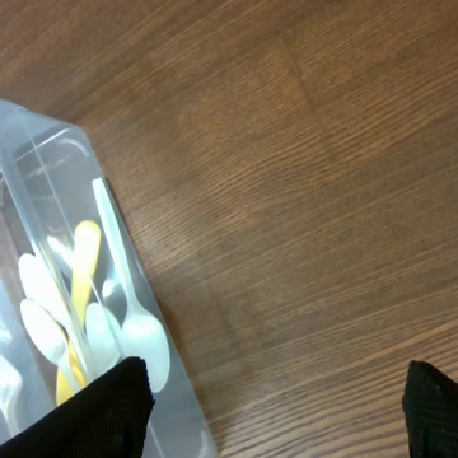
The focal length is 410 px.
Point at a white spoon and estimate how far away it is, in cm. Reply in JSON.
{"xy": [145, 344], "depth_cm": 30.6}
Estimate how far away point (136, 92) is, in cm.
31.3
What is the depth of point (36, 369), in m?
0.350
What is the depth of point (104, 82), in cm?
32.0
